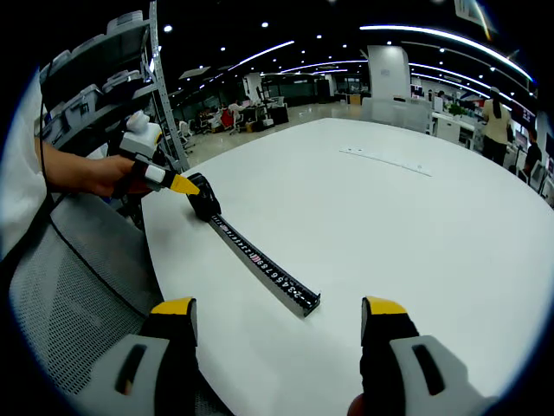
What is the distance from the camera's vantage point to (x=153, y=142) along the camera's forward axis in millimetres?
256

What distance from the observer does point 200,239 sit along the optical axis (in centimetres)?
30.5

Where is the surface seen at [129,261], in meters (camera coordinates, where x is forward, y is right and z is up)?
(0.234, -0.267, -0.083)

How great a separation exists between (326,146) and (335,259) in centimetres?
47.4

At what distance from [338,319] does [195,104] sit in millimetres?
6993

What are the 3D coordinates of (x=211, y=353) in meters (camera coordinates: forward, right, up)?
(0.147, -0.075, -0.152)

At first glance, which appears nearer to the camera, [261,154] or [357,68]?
[261,154]

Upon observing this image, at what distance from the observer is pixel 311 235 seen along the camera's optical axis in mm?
272

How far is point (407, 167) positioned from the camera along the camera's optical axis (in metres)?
0.403

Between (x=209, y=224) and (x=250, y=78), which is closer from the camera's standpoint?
(x=209, y=224)

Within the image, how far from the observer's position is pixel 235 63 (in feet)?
14.271

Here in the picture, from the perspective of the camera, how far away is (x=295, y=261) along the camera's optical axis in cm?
23.9

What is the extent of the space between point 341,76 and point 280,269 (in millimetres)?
7270

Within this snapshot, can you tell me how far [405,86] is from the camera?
11.371 feet

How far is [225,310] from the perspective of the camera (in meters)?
0.192

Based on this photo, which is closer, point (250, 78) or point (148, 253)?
point (148, 253)

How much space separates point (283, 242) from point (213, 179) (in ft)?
1.141

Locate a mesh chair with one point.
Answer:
(70,295)
